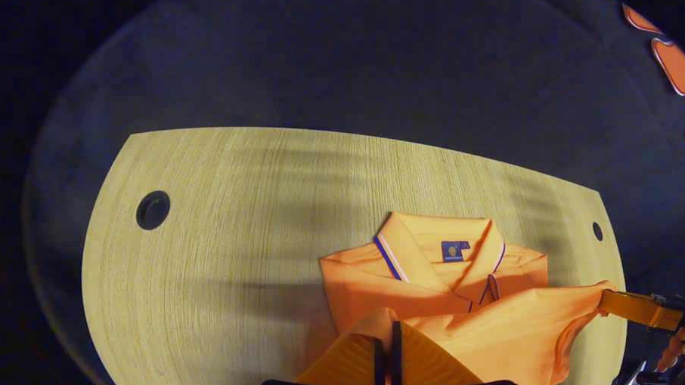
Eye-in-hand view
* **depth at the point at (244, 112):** 11 in
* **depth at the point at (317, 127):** 13 in
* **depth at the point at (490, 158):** 14 in
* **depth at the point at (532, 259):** 10 in
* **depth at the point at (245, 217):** 10 in
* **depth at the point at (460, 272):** 10 in
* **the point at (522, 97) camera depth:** 8 in
